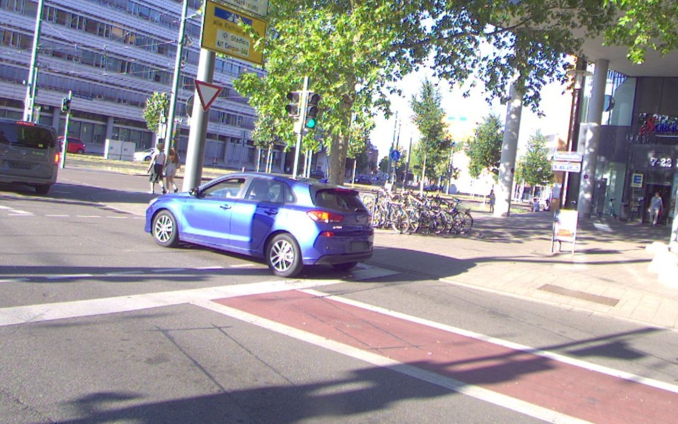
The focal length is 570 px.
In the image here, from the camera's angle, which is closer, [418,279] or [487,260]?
[418,279]

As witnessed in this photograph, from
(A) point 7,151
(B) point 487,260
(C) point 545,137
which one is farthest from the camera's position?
(C) point 545,137

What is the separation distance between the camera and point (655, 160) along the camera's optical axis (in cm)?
3288

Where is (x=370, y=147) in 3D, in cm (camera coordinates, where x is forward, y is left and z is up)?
(5145, -292, 567)

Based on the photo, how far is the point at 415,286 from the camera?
913 centimetres

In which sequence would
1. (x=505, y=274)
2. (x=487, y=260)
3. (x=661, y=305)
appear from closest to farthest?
(x=661, y=305), (x=505, y=274), (x=487, y=260)

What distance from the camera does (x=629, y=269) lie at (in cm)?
1462

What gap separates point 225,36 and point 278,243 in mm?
8009

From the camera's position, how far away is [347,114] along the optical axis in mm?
15773

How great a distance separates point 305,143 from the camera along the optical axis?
622 inches

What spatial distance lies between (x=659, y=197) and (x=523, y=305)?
1105 inches

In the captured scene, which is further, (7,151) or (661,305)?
(7,151)

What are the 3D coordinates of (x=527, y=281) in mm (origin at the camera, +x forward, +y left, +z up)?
(10230, -3425, -1217)

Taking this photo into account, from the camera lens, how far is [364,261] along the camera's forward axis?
348 inches

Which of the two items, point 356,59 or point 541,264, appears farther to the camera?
point 356,59

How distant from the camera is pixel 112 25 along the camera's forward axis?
6386cm

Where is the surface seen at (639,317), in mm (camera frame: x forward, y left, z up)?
(8446, -4554, -1542)

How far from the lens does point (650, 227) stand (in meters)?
31.6

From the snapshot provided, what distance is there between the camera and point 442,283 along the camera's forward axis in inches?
383

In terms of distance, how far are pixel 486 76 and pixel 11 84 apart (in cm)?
5369

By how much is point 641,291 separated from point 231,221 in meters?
7.35

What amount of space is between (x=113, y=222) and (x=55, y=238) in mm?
2843

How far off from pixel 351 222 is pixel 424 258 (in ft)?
12.0
